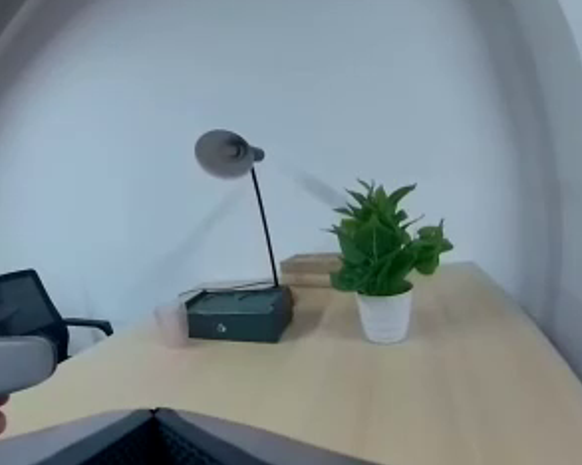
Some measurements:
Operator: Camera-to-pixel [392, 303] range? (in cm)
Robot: 55.0
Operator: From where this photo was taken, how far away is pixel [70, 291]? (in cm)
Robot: 140.1
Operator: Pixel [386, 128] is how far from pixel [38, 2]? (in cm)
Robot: 199.2
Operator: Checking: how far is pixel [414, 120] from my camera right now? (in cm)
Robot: 110.3
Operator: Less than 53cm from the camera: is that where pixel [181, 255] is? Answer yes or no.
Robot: no
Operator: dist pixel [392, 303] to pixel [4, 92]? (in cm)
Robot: 233.2
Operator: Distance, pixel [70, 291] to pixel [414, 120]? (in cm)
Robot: 187.4
